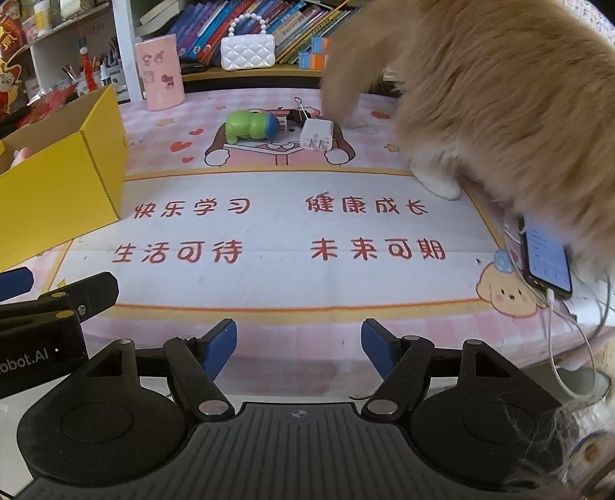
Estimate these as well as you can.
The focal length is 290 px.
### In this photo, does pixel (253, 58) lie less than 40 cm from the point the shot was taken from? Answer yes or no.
no

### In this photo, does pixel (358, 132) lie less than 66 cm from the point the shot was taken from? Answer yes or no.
yes

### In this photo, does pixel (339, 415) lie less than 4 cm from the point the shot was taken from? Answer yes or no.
no

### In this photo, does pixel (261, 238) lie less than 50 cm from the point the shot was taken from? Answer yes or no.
yes

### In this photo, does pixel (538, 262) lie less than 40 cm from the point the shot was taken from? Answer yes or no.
yes

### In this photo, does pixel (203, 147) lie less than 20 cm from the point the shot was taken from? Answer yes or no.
no

